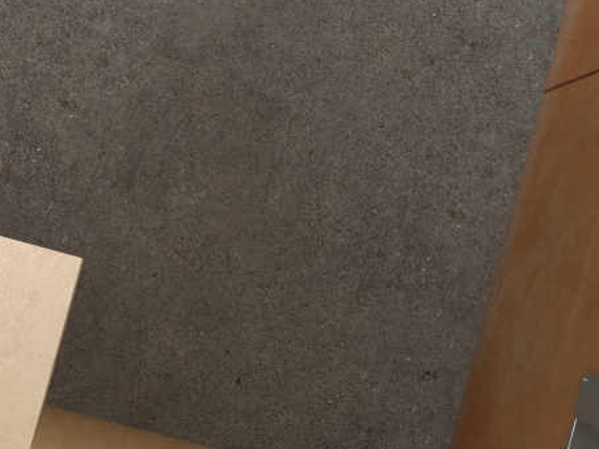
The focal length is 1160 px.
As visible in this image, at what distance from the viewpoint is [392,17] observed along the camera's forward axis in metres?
2.95

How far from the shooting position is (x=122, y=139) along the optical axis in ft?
9.23

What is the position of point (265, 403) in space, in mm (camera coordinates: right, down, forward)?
(-84, 443, 2856)

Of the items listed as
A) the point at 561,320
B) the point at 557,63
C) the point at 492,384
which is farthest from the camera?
the point at 557,63

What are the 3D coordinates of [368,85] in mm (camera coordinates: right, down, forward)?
(170, -344, 2932)

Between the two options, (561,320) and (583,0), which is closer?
(561,320)

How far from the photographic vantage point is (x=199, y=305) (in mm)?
2835

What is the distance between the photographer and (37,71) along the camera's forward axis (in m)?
2.79

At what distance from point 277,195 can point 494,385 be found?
0.69m

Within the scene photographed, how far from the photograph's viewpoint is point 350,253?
9.54 feet

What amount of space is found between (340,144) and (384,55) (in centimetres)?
25

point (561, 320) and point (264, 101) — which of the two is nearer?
point (561, 320)

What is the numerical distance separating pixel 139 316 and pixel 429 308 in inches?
28.5

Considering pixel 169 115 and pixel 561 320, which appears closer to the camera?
pixel 561 320

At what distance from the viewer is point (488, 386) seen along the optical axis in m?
2.79

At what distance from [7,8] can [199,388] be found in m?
1.03

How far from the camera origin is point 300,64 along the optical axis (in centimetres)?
290

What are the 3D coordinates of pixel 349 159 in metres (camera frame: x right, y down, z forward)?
(0.12, -0.16, 2.91)

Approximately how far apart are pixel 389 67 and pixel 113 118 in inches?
27.6

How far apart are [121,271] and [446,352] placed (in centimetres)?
84

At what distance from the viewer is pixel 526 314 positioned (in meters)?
2.69

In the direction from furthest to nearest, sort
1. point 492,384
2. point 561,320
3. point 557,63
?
point 557,63, point 492,384, point 561,320

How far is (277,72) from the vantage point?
2.89 metres
